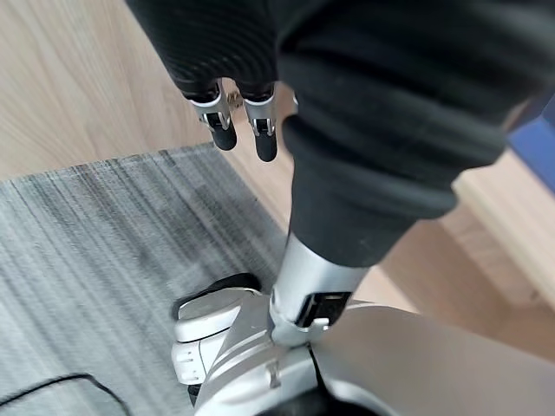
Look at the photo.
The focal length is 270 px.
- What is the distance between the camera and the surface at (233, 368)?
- ~118 mm
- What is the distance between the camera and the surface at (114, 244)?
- ~564 mm
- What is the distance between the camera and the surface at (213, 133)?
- ~169 mm
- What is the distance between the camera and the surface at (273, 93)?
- ~136 mm
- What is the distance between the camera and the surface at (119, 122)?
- ~485 mm
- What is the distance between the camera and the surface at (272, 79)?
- ~95 mm
